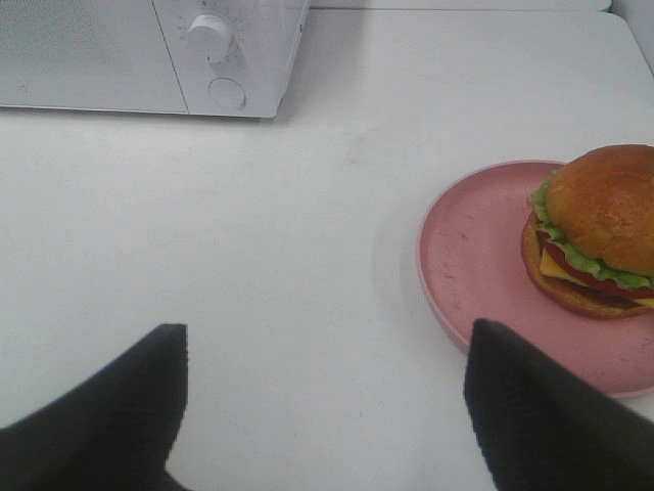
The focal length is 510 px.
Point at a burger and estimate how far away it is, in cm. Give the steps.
Position in the image: (589, 229)
Edges: (587, 153), (587, 315)
Size in the image = 315 - 153 = 162 px
Actual size ≈ 11.4 cm
Depth = focal length × actual size / size in the image = 510 × 11.4 / 162 = 35.9 cm
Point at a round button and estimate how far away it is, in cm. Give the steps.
Position in the image: (226, 91)
Edges: (209, 93), (243, 93)
Size in the image = 243 - 209 = 34 px
Actual size ≈ 3.3 cm
Depth = focal length × actual size / size in the image = 510 × 3.3 / 34 = 49.5 cm
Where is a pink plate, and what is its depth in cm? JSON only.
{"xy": [473, 276], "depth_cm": 40.4}
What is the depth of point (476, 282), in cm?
40.1
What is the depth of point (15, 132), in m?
0.543
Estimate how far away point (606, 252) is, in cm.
32.8
